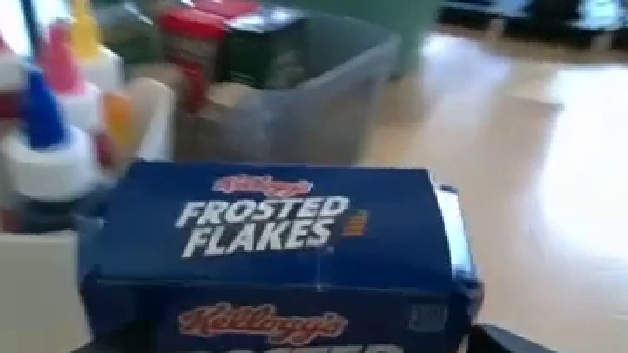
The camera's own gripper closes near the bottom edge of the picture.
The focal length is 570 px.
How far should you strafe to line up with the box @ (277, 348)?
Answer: 0.6 centimetres left
